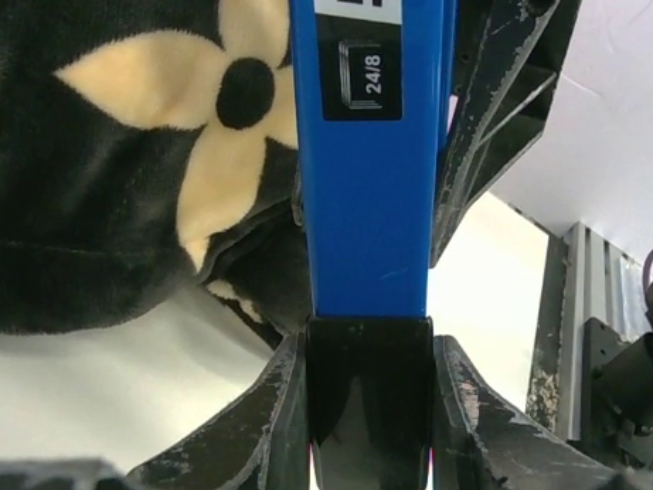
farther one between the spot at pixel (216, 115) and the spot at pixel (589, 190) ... the spot at pixel (589, 190)
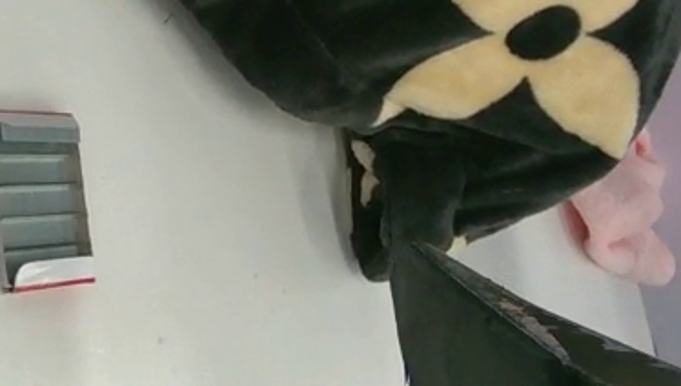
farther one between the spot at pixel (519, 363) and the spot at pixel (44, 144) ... the spot at pixel (44, 144)
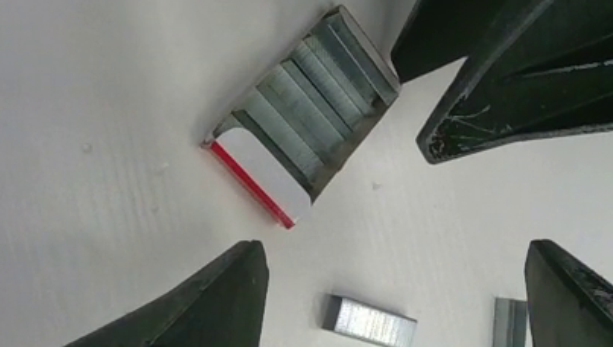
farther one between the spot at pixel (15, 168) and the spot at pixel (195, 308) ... the spot at pixel (15, 168)
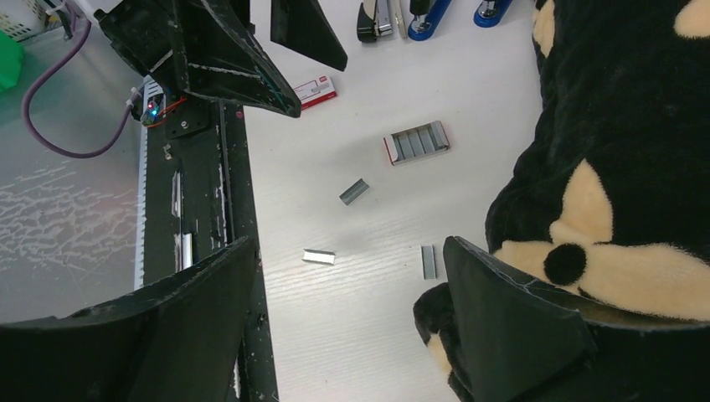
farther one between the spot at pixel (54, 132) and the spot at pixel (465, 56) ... the spot at pixel (54, 132)
